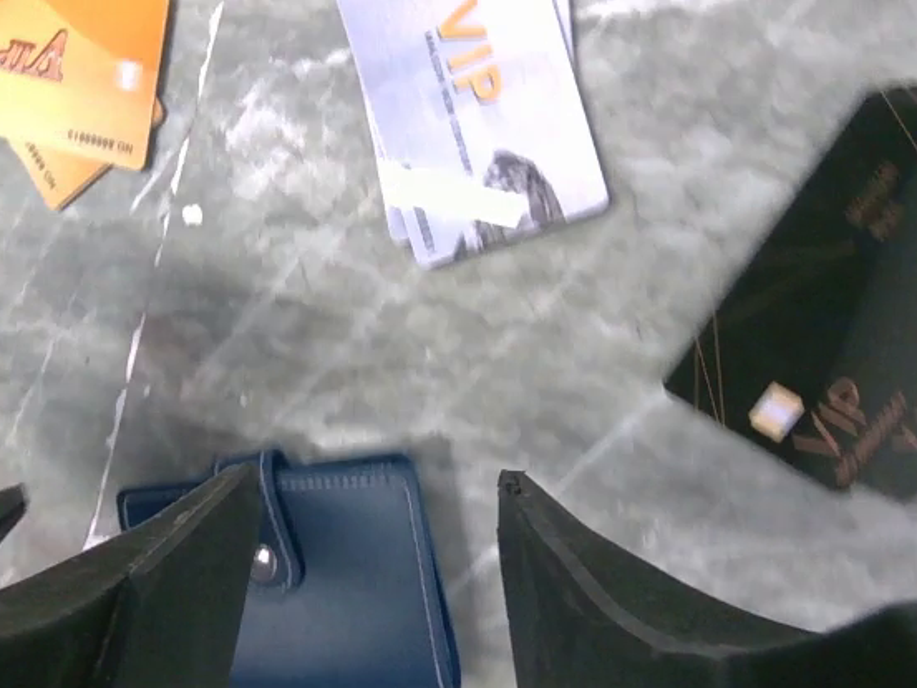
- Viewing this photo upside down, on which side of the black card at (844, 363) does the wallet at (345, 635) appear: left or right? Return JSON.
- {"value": "right"}
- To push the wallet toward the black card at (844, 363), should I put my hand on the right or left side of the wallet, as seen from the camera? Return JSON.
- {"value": "left"}
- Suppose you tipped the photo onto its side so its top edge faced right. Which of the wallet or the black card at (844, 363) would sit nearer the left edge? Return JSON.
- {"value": "the wallet"}
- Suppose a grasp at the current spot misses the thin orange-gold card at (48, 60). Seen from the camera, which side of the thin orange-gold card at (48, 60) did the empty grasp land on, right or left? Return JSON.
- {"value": "right"}
